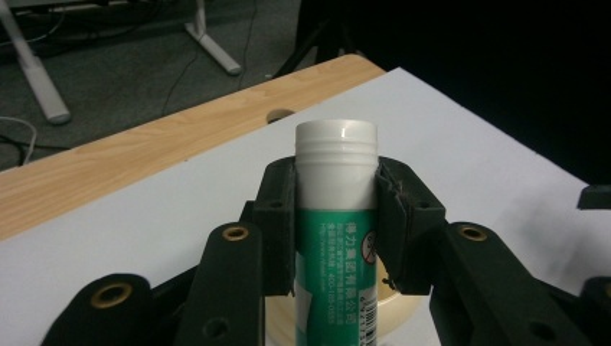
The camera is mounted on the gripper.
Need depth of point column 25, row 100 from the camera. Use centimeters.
Looks like 119.4 cm.
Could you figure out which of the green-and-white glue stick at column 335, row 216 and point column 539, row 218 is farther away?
Point column 539, row 218 is further away.
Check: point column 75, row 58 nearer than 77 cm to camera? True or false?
False
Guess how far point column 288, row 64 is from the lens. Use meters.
Estimated at 1.435 m.
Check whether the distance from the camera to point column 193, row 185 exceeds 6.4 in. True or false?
True
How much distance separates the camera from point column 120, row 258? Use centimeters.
25.2 cm from the camera.
